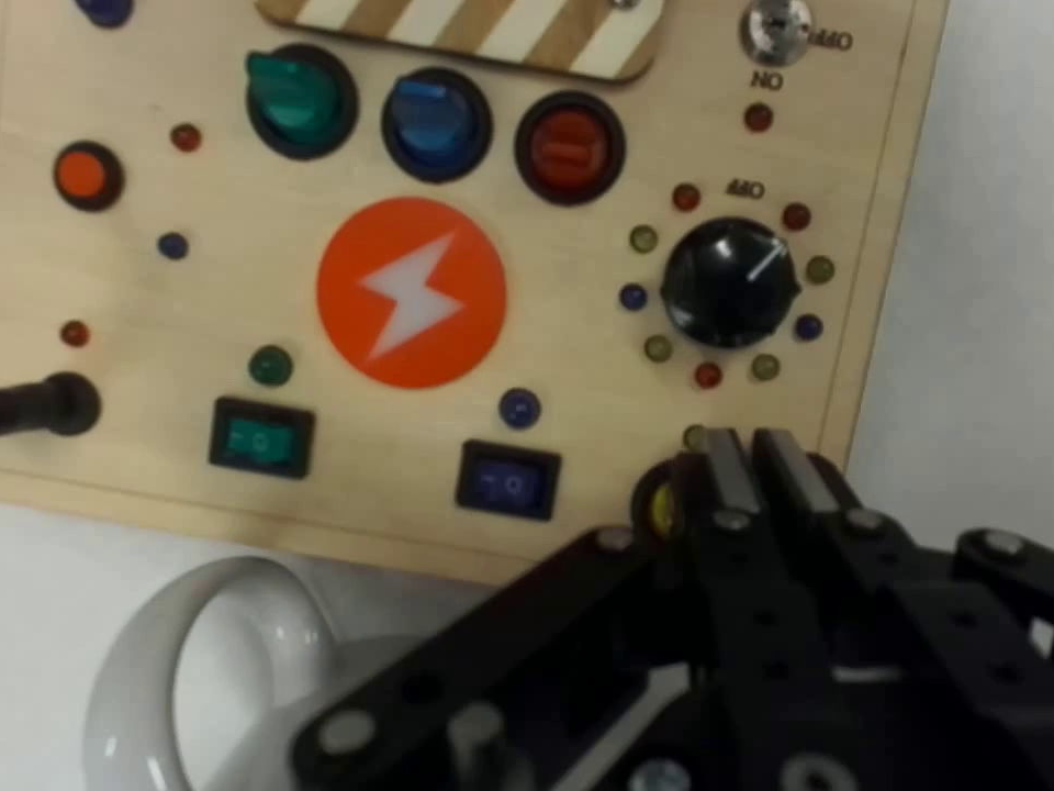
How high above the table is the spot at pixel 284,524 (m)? Its height is 0.028 m.
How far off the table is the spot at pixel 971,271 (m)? It's 0.000 m up.
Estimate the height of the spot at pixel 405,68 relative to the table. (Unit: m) It's 0.029 m up.
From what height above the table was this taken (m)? It's 0.198 m up.
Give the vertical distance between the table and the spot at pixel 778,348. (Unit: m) Its height is 0.029 m.
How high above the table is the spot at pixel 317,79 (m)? It's 0.036 m up.
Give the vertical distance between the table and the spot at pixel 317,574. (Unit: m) Its height is 0.000 m.
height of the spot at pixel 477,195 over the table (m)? It's 0.029 m up.
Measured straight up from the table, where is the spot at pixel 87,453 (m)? It's 0.029 m up.
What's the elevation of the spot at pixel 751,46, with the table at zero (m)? It's 0.029 m up.
